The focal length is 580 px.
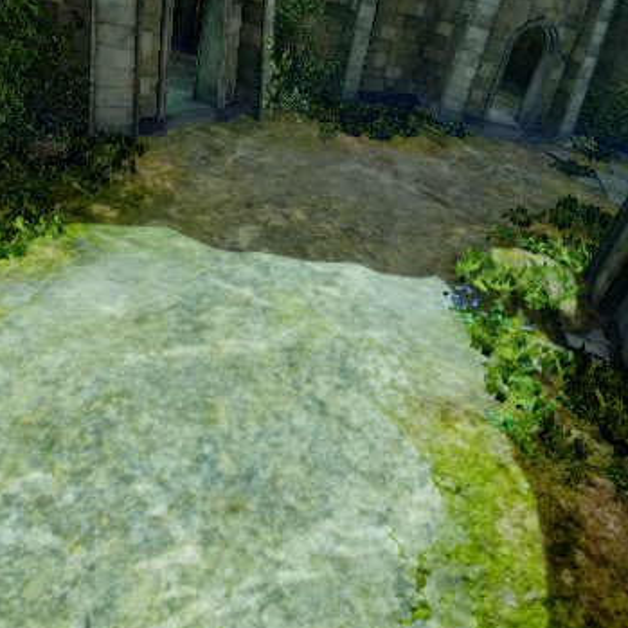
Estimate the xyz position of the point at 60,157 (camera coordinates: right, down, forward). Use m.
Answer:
(-4.62, -2.95, 10.77)

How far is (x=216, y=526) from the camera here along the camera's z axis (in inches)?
229

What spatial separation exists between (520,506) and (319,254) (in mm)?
5271

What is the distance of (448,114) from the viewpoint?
18.6 m

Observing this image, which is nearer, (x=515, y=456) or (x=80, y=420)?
(x=80, y=420)

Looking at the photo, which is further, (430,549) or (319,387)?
(319,387)

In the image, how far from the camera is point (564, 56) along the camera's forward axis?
18.3 m

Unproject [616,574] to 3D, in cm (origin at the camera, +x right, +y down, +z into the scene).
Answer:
(317, 266, 620)

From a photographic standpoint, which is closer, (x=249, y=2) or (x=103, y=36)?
(x=103, y=36)

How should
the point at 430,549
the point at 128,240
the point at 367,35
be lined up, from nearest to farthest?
the point at 430,549, the point at 128,240, the point at 367,35

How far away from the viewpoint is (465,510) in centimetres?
646

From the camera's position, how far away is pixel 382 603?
5.58 m

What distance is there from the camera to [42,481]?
19.1ft

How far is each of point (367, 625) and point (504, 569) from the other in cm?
156

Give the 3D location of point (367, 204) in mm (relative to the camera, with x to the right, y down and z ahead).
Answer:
(1230, -2477, 12462)

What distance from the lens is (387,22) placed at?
1724 centimetres

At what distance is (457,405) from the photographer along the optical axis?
766 cm

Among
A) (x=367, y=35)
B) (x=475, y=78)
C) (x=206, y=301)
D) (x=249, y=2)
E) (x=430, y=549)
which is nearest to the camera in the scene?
(x=430, y=549)

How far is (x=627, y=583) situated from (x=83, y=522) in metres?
5.33

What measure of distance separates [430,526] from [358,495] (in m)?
0.79

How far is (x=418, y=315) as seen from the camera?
9.28 m

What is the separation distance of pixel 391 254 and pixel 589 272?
408cm

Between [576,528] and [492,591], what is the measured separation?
4.63 ft
